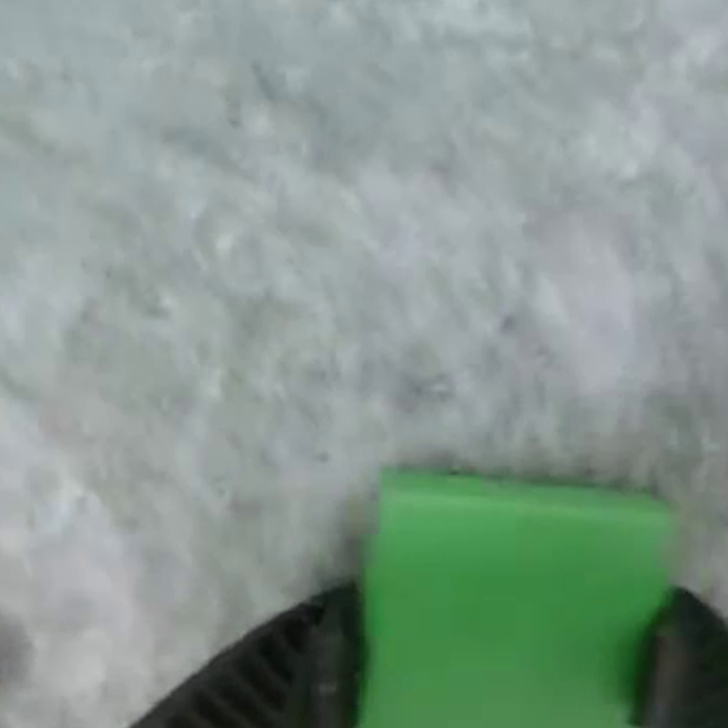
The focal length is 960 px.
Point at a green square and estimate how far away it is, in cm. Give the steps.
Position in the image: (511, 594)
Opposite edges: (363, 616), (641, 642)
Span in pixels = √((641 - 363)² + (642 - 616)²) = 279 px
True span ≈ 3.2 cm
Distance from the camera = focal length · true span / span in pixels = 960 · 3.2 / 279 = 11.0 cm
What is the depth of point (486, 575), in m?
0.106
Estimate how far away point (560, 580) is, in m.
0.107
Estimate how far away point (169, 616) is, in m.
0.111
